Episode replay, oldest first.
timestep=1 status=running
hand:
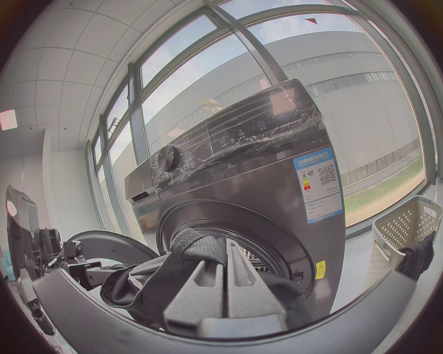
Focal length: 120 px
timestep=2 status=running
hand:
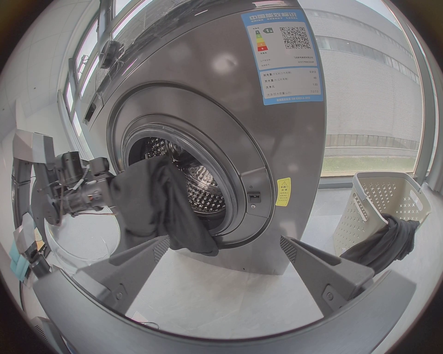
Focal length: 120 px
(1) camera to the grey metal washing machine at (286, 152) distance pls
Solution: 5.3 inches
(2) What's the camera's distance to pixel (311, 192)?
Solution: 5.9 inches
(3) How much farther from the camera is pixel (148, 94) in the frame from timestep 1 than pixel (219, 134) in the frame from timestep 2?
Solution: 42.2 inches
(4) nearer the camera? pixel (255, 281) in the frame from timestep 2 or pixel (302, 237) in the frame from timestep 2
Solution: pixel (255, 281) in the frame from timestep 2
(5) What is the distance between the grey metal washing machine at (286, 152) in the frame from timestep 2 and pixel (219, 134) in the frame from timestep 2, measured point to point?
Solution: 3.5 inches
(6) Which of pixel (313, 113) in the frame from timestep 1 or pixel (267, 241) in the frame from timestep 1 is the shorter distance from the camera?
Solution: pixel (313, 113) in the frame from timestep 1
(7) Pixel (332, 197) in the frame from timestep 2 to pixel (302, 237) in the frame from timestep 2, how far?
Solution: 15.6 inches
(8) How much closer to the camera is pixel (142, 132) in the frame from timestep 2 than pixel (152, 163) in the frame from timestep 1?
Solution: 4.0 inches
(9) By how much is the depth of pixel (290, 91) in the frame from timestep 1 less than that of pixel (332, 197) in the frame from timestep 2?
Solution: 19.0 inches
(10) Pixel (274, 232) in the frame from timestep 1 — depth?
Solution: 7.7 inches
